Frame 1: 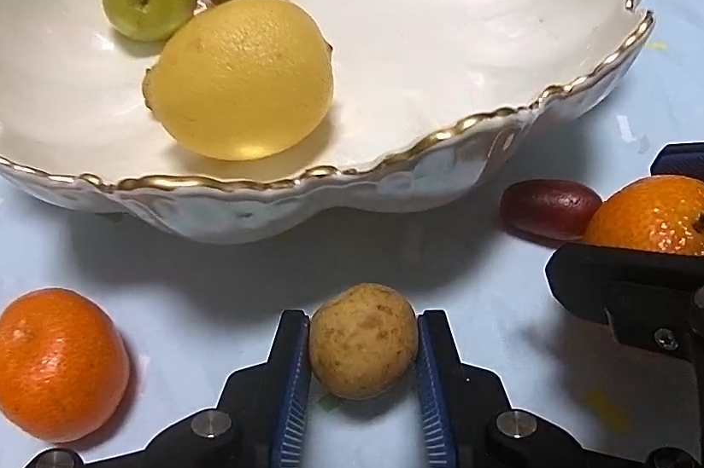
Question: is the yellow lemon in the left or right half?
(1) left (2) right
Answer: 1

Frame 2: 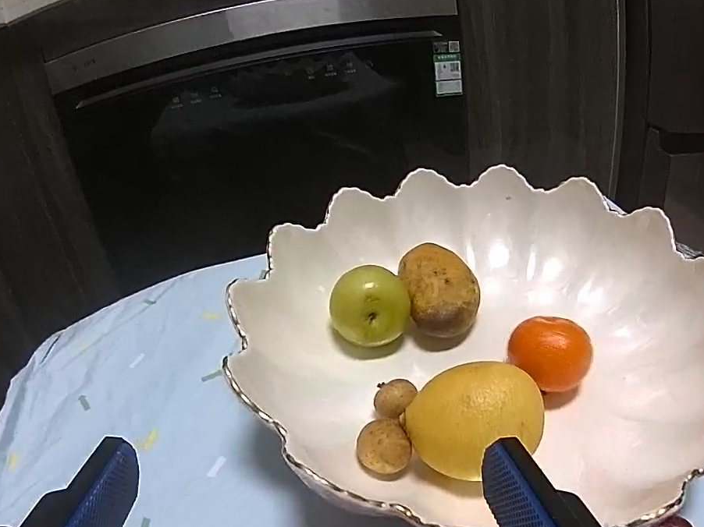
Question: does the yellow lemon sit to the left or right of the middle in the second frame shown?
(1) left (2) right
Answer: 2

